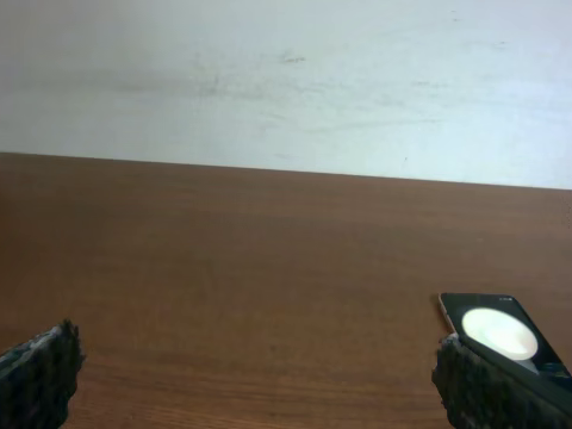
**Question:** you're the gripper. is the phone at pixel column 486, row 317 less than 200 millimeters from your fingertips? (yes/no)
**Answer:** No

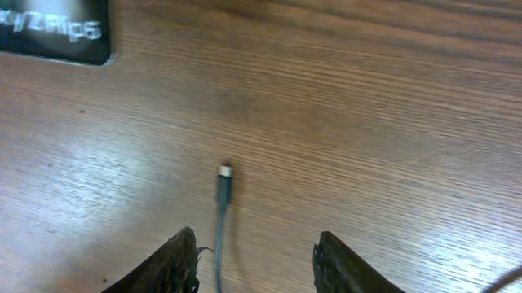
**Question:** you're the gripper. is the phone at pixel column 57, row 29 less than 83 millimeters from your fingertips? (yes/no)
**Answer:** No

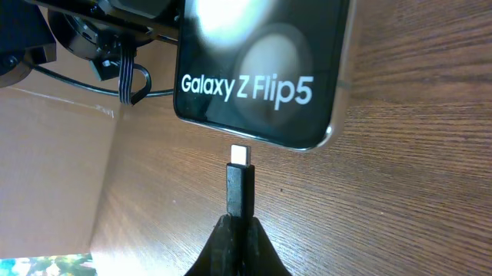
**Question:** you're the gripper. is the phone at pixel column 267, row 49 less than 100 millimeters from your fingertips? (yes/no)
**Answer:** Yes

